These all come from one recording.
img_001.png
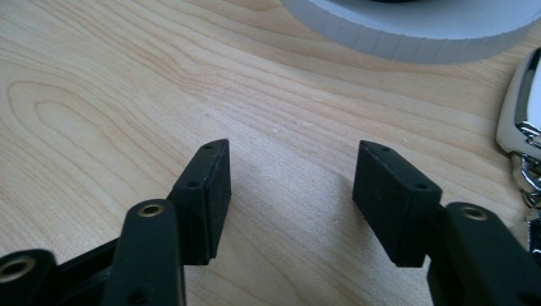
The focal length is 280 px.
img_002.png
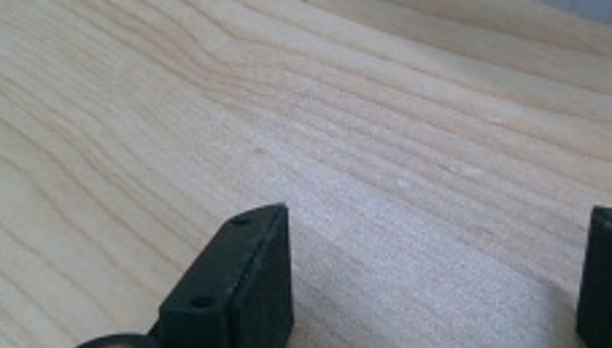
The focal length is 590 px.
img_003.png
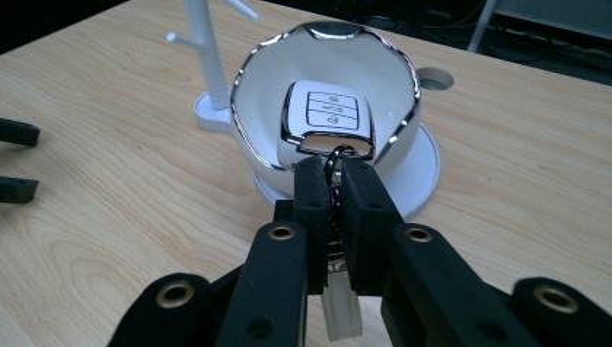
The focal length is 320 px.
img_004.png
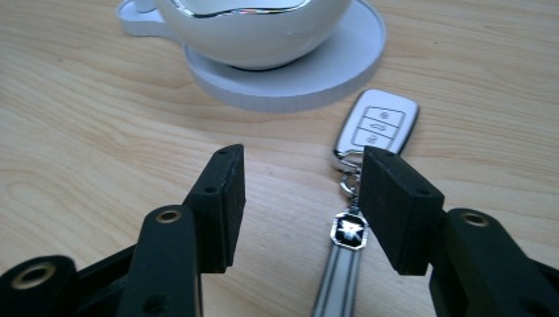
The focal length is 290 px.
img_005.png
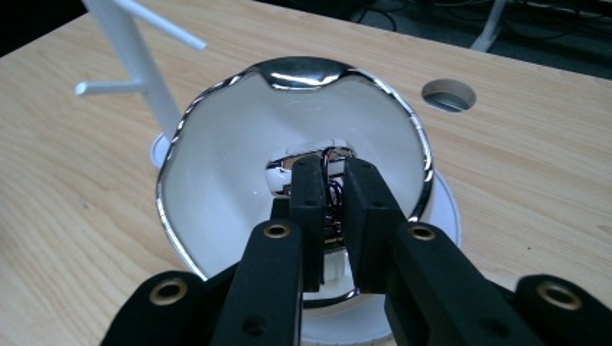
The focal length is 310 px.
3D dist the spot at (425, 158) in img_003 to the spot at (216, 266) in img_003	19.6 cm
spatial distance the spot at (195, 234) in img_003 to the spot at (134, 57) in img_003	31.8 cm
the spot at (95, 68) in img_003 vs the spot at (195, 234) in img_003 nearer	The spot at (195, 234) in img_003
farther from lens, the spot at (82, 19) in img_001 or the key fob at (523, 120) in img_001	The spot at (82, 19) in img_001
